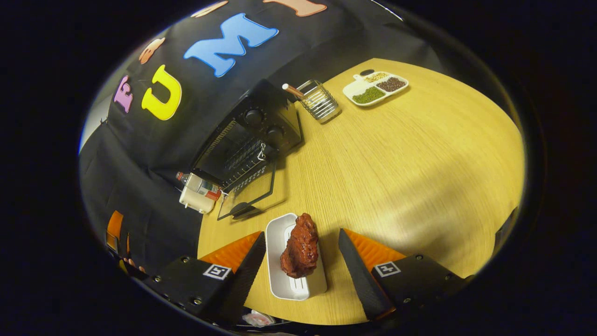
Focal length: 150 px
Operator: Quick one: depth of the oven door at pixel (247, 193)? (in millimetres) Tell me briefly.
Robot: Estimated at 353 mm.
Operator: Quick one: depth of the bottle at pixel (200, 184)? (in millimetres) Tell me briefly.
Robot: Estimated at 450 mm.
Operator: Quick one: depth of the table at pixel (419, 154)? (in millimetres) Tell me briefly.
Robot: Estimated at 156 mm.
